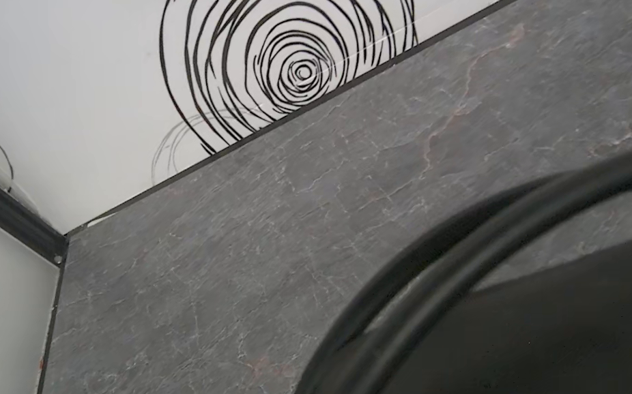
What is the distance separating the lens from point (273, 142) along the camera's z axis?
1.858ft

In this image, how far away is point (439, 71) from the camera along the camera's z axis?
524mm

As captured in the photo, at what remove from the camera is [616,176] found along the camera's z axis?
7.2 centimetres

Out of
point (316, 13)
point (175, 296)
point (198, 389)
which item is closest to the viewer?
point (198, 389)

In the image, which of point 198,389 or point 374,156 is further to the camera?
point 374,156

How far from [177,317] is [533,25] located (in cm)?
46.9

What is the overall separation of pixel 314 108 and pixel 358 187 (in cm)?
14.9

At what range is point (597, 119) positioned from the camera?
0.411 metres

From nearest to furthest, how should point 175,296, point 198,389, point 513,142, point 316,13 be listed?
point 198,389 → point 513,142 → point 175,296 → point 316,13

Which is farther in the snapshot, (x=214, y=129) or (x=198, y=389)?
(x=214, y=129)

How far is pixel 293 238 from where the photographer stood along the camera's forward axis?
0.462m

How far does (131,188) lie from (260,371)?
382 mm

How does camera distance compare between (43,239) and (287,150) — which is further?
(43,239)

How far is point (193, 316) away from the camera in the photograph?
45.2 centimetres

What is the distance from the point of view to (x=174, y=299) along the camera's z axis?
476 millimetres

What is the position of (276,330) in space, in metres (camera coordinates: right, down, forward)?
(-0.037, 0.115, 0.405)

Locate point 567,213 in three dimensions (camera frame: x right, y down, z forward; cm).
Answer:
(3.7, 0.3, 7.1)

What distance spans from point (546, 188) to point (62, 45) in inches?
22.80

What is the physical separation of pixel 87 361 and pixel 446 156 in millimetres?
425

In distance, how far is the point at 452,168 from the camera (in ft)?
1.442

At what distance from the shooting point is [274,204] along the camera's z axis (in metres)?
0.504

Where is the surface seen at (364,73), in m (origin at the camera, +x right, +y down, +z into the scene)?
(0.059, -0.142, 0.595)

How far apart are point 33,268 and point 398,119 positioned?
52.9cm
